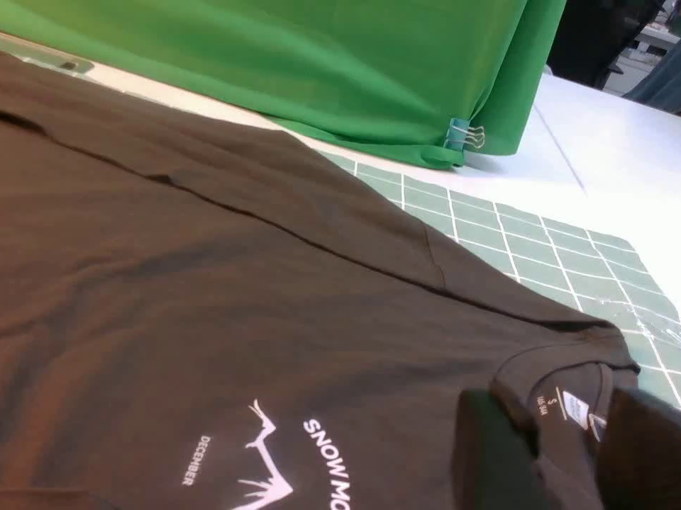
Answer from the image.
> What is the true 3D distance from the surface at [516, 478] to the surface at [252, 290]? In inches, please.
12.6 inches
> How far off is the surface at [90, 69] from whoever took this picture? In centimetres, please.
64.5 centimetres
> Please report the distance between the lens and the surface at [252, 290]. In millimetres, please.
395 millimetres
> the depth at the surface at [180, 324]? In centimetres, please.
35.4 centimetres
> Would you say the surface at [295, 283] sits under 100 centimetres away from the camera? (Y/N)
Y
